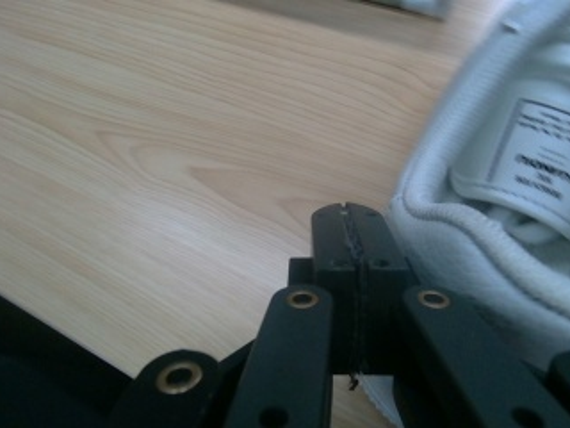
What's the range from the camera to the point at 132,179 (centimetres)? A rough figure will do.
about 22 cm
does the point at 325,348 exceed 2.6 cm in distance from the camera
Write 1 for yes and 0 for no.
1
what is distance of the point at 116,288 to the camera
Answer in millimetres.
about 189 mm
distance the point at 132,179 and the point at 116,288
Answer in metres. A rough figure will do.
about 0.07 m
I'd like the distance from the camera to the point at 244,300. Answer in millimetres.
about 179 mm
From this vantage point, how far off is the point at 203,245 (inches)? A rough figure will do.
about 8 in
